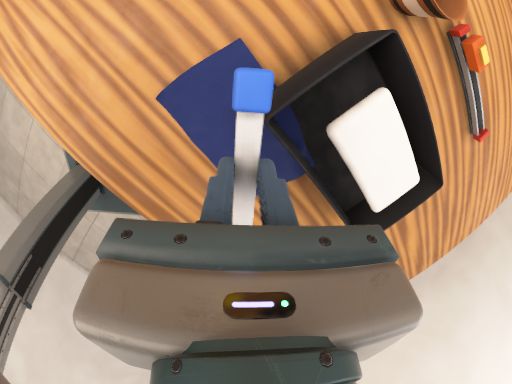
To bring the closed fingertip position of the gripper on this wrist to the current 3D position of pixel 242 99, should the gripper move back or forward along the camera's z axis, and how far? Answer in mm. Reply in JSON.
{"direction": "back", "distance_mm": 42}

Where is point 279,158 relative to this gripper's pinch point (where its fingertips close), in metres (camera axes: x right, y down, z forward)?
(0.043, -0.033, 0.162)

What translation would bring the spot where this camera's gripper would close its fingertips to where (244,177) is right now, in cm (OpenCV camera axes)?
(-0.1, 0.6, -0.1)

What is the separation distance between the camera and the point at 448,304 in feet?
2.838

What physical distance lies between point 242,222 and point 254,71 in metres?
0.122

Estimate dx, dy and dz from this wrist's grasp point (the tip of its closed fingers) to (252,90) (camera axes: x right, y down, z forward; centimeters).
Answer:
(0.5, -4.2, -4.5)

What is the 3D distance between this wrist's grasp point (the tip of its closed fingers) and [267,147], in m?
0.161

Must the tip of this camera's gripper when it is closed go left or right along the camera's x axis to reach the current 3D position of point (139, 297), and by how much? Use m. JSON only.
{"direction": "left", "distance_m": 0.024}

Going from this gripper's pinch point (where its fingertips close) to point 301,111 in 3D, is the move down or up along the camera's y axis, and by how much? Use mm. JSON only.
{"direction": "up", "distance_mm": 94}

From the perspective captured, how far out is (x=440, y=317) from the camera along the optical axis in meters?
0.855

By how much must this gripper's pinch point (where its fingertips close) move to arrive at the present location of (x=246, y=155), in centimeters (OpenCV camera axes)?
(0.1, -0.9, -1.1)

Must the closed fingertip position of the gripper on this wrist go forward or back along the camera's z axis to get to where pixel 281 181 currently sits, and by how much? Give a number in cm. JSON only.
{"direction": "back", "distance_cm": 3.2}

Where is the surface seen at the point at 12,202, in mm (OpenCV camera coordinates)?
(-2360, 102, 1157)

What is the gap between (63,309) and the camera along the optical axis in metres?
1.243

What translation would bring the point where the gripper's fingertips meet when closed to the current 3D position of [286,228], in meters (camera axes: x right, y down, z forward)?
(0.019, 0.030, -0.084)

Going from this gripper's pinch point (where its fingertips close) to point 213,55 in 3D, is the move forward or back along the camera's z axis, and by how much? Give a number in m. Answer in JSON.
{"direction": "forward", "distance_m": 0.072}

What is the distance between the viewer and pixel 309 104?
27.7 centimetres

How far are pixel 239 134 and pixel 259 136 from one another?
0.045ft

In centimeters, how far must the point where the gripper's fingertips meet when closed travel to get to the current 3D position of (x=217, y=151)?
16.4
